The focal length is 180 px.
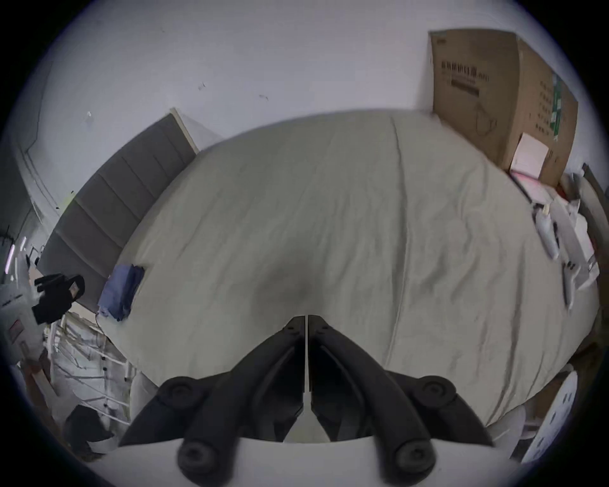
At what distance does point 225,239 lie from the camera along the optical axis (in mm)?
369

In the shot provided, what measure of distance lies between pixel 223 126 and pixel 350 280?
1.159 m

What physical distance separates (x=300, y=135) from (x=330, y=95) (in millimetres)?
378

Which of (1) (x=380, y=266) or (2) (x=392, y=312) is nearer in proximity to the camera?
(2) (x=392, y=312)

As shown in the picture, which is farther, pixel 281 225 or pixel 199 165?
pixel 199 165

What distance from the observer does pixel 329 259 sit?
28.5 centimetres

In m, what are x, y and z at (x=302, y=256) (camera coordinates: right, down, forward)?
(-0.003, 0.021, 0.300)

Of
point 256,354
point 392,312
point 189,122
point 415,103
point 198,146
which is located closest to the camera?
point 256,354

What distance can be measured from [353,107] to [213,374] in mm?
1146

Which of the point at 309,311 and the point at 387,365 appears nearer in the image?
the point at 387,365

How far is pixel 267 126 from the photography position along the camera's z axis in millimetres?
848

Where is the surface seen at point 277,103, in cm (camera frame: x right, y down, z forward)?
(-14.7, -76.3, 78.2)

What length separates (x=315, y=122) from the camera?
0.701 meters

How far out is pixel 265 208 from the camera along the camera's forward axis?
396 millimetres

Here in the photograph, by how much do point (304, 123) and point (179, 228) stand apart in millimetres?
700

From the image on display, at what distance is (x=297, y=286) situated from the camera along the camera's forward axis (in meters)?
0.270

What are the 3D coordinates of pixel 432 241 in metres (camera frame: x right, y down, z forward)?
(0.216, -0.004, 0.255)

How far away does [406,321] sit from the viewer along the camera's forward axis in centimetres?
20.1

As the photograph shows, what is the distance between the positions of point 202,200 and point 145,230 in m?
0.332

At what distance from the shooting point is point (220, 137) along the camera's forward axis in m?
0.953

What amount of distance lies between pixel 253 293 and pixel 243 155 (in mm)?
602

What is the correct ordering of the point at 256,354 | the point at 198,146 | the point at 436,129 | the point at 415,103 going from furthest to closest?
the point at 198,146, the point at 415,103, the point at 436,129, the point at 256,354

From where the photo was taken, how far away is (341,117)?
688 mm
